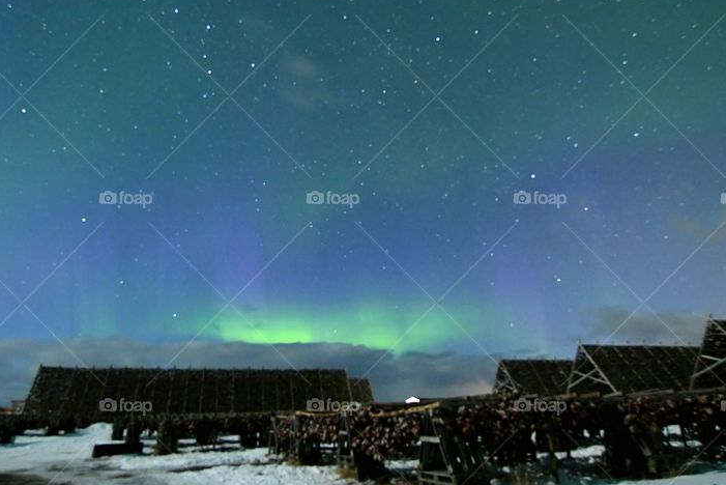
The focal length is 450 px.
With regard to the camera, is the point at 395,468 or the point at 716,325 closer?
the point at 395,468

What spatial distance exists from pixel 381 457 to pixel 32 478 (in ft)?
44.7

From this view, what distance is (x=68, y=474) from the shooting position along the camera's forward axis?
17.8 m

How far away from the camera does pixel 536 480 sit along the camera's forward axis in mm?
14099

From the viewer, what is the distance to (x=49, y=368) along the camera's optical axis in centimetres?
4840

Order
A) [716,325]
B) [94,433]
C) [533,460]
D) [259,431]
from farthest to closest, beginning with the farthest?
[94,433] > [259,431] > [716,325] > [533,460]

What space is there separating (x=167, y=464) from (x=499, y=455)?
55.0 feet

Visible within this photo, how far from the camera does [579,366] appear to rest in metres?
31.1

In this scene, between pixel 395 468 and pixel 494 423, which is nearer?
pixel 494 423

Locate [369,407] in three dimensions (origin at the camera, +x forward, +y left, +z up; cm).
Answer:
(1714, -7, -611)

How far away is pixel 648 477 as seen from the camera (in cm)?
1391

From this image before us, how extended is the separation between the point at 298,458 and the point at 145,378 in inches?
1248

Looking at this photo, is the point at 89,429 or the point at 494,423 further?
the point at 89,429

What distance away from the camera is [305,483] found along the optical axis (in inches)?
643

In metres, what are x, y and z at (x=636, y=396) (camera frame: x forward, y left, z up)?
(15.40, -8.33, -4.77)

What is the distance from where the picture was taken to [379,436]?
15167mm

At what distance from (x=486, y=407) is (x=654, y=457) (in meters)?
4.94

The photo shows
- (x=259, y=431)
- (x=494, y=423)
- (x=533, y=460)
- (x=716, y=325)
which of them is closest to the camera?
(x=494, y=423)

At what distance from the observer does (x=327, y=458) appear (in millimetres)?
24180

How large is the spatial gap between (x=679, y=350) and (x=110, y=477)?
116 ft

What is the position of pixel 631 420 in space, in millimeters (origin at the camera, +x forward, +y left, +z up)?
(13929, -7377, -4975)

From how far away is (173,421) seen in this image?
30.5 m

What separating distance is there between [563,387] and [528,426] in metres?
25.4
